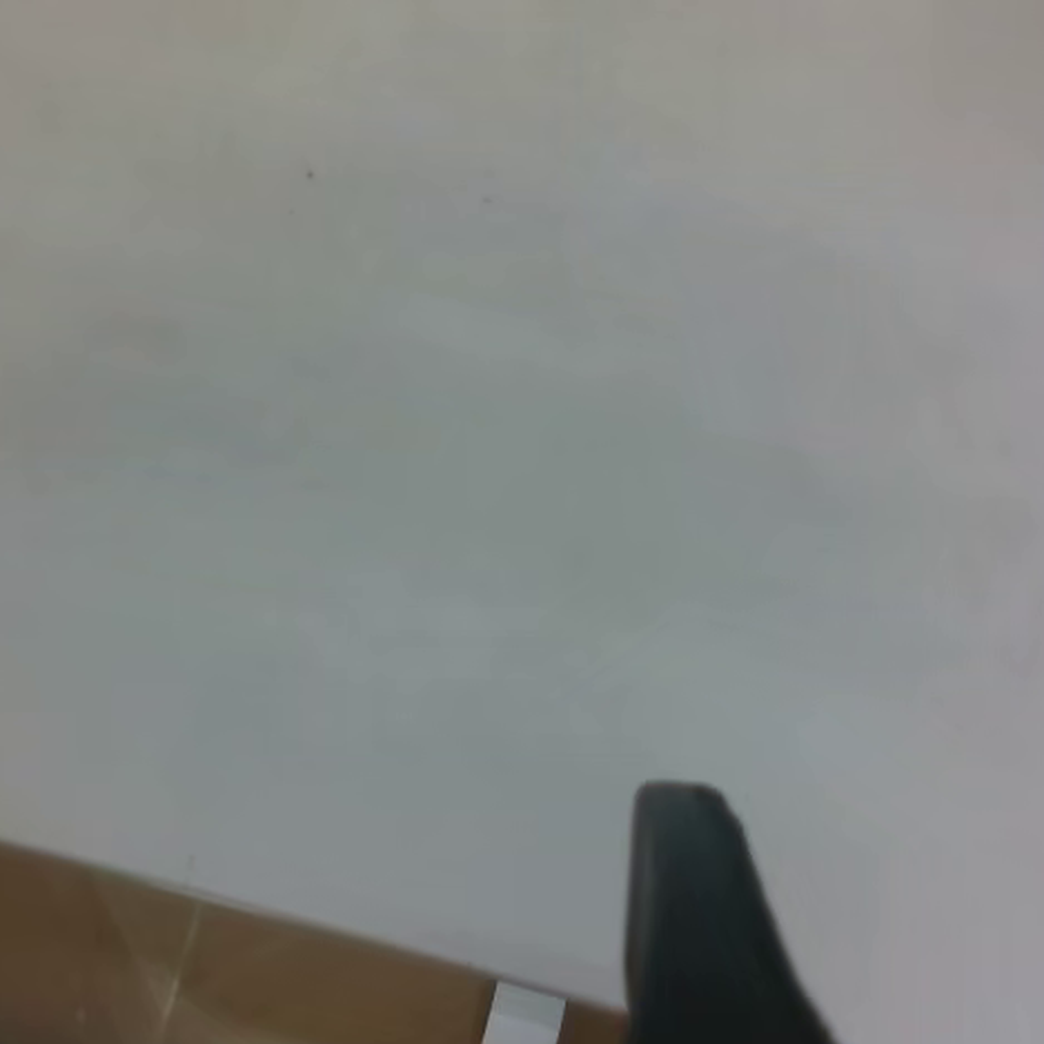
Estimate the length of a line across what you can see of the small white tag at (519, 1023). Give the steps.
Real span ≈ 2.1 cm
Edges: (487, 1016), (560, 1034)
Apparent span = √((560 − 487)² + (1034 − 1016)²) = 75 px
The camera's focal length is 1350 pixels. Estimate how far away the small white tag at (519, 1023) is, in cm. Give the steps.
Distance from the camera = focal length × real span ÷ apparent span = 1350 × 2.1 ÷ 75 = 37.8 cm
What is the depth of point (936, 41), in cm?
51.9
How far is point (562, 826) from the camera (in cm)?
40.9
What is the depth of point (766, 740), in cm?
42.1
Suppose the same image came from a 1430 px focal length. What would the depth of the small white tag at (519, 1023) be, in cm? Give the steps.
Distance from the camera = focal length × real span ÷ apparent span = 1430 × 2.1 ÷ 75 = 40.0 cm
